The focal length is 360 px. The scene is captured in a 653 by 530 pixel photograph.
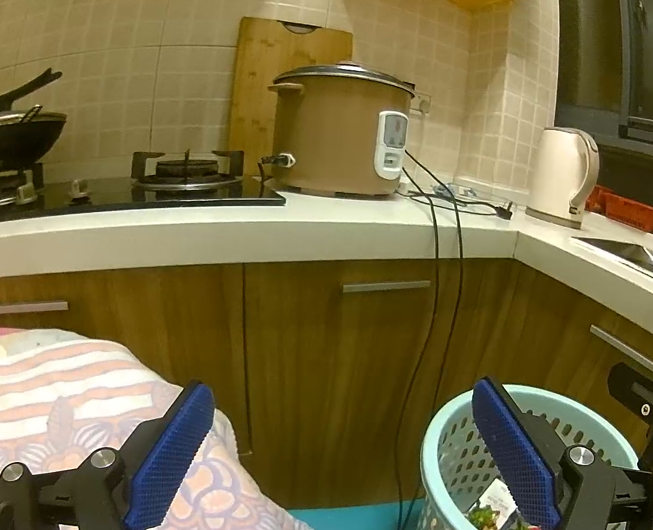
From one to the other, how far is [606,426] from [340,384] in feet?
1.33

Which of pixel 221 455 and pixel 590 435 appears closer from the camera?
pixel 221 455

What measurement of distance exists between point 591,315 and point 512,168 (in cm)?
71.6

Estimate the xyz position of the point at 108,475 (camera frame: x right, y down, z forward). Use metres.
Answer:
(-0.051, 0.047, 0.061)

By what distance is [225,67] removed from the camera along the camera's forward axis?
2.715 feet

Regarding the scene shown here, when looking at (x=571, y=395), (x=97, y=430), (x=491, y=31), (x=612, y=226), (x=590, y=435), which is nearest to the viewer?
(x=97, y=430)

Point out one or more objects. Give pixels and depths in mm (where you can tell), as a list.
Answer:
- floral cloth (22,426)
- basket (450,461): 397 mm

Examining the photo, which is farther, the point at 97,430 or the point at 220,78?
the point at 220,78

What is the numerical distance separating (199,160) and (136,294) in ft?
1.15

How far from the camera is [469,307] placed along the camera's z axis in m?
0.59

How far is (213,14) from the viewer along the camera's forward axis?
76.2 cm

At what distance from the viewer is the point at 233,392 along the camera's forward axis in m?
0.49

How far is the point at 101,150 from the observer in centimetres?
78.3

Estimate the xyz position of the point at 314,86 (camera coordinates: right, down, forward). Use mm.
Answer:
(-23, -304, 559)

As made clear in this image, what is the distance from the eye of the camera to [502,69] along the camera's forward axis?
91.1 centimetres

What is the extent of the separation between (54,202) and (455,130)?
45.50 inches

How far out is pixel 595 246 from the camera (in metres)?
0.50

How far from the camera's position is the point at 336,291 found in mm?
490
